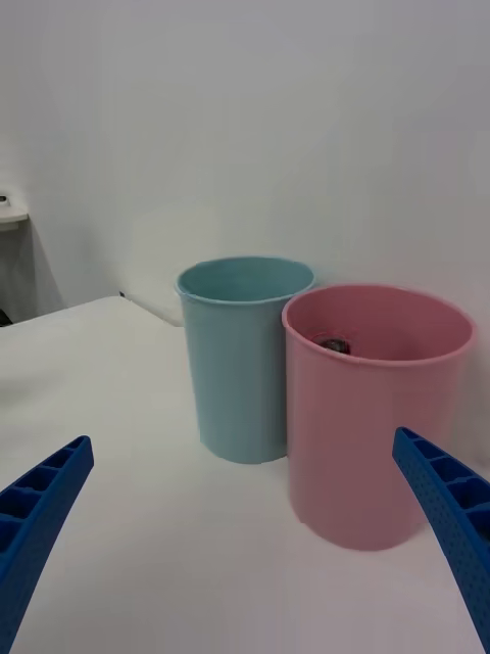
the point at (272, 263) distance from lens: 52.7 cm
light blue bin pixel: (241, 358)
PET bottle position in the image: can't see any PET bottle
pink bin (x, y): (377, 439)
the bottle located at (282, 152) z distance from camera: not in frame
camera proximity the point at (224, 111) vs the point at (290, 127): the point at (290, 127)
